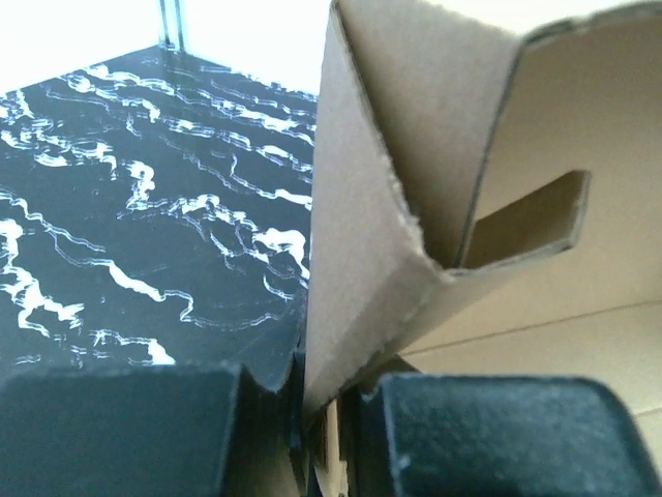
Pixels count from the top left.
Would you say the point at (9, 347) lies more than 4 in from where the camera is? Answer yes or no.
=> Yes
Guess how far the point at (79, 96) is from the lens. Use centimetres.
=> 42.8 cm
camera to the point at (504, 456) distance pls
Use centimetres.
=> 3.0 cm
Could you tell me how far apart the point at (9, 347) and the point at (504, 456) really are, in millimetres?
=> 274 mm
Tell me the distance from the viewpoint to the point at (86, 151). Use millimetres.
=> 360 mm
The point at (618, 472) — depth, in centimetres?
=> 2.9 cm
